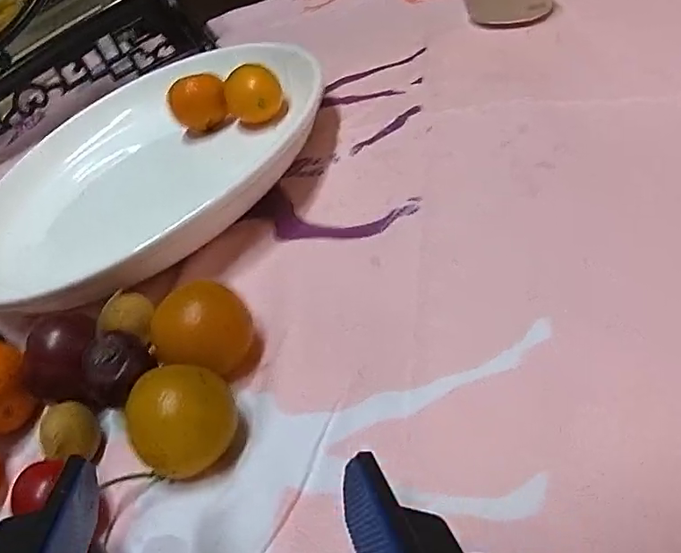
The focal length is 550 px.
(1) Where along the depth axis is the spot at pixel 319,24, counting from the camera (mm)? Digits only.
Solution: 453
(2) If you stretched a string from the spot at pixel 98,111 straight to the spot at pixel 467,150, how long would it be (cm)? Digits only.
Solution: 29.7
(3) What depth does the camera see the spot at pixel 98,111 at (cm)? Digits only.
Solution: 39.4
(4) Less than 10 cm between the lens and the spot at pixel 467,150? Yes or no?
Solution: No
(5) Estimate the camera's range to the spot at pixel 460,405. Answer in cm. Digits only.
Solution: 15.9
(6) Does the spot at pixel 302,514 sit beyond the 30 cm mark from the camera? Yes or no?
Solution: No
